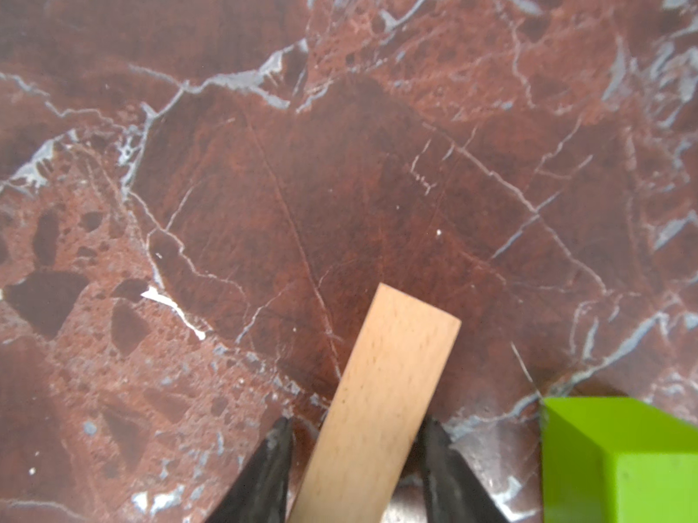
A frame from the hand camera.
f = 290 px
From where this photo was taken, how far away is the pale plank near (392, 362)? 8.4 cm
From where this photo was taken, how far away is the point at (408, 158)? 10.0 cm
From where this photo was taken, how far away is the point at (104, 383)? 10.6 cm
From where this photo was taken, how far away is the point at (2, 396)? 10.9 cm
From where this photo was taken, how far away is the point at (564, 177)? 9.5 cm
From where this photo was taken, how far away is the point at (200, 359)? 10.4 cm
